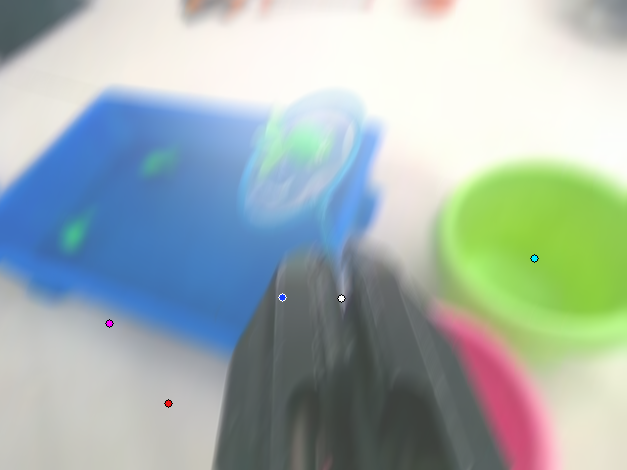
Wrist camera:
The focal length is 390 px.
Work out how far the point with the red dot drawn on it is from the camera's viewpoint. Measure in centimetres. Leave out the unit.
26.5

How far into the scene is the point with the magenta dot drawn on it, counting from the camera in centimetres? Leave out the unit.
30.8

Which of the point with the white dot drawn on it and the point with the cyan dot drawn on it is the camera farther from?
point with the cyan dot drawn on it

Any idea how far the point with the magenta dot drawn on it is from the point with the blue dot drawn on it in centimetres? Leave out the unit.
29.7

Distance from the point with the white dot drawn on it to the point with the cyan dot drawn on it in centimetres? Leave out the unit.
25.4

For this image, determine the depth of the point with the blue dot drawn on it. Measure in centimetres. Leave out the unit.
6.7

